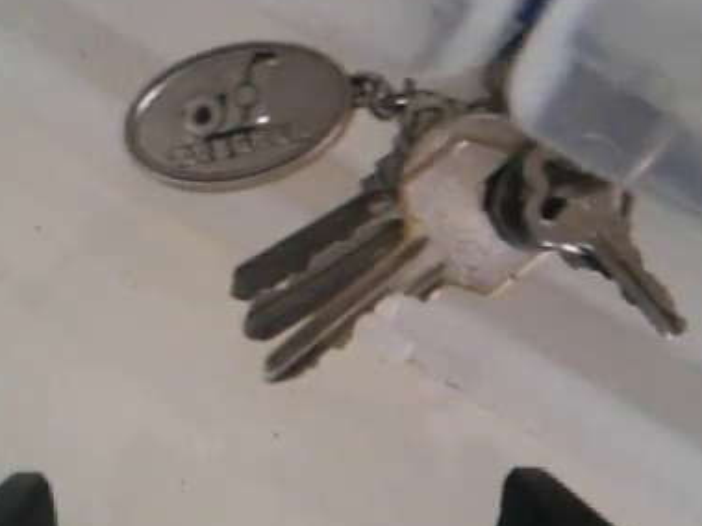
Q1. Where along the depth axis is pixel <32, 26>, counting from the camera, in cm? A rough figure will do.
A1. ~25 centimetres

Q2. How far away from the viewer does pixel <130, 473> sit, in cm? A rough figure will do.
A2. ~23 centimetres

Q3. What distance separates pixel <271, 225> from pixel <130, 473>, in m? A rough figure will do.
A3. ~0.07 metres

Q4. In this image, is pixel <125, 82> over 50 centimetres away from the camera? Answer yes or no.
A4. No

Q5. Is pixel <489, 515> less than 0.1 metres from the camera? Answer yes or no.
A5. No

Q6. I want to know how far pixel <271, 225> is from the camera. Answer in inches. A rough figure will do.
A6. ~10 inches

